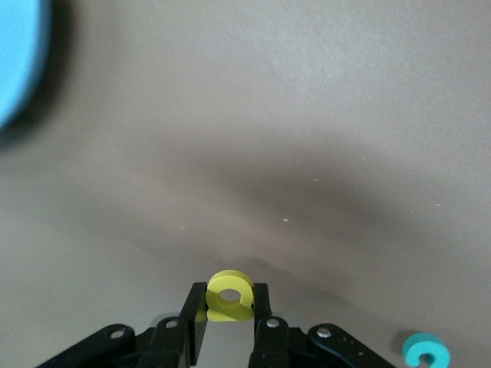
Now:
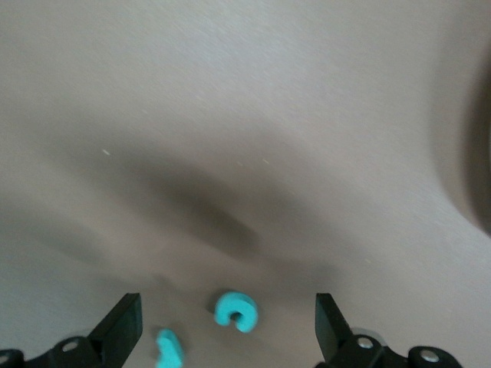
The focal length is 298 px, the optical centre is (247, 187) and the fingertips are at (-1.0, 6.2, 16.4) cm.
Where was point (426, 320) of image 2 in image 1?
out of view
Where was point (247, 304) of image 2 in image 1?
[438, 345]
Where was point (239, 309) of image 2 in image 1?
[431, 350]
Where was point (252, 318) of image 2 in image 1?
[446, 360]
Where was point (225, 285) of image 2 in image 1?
[410, 326]
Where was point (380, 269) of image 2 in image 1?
out of view
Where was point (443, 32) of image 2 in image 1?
out of view
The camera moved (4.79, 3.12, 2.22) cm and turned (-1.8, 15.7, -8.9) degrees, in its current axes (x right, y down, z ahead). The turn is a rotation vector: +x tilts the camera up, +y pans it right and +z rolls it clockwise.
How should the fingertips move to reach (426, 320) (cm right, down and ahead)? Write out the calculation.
Match in image 1: out of view, so can't triangulate
Depth ≈ 20.0 cm
Right of the camera ≈ 12.2 cm
Down from the camera ≈ 9.1 cm
From the fingertips = (right, down, depth) - fingertips = (12.2, 9.1, 20.0) - (-1.0, 6.2, 16.4) = (13.2, 2.9, 3.6) cm
If I closed now, would that point be between the fingertips? no
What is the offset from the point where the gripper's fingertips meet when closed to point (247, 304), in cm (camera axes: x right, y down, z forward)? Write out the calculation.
Match in image 1: (438, 345)
Lens distortion: small
With the camera's turn undone = (438, 345) rotated by (1.8, -15.7, 8.9) degrees = (315, 335)
Shift in x = 315 - 247 = 68 px
Pixels from centre = 315 - 247 = 68 px
Depth = (focal length × move right - pixels from centre × move ahead) / shift = (298 × 4.79 - 68 × 2.22) / 68 = (1427.42 - 150.96) / 68 = 1276.46 / 68 = 18.8 cm
Right of the camera = (x - centre x) × depth / focal length = (247 - 247) × 18.8 / 298 = 0.0 cm
Down from the camera = (y - centre y) × depth / focal length = (304 - 187) × 18.8 / 298 = 7.4 cm
From the fingertips = (right, down, depth) - fingertips = (0.0, 7.4, 18.8) - (-1.0, 6.2, 16.4) = (1.0, 1.2, 2.4) cm
If I closed now, would that point be between the fingertips? no
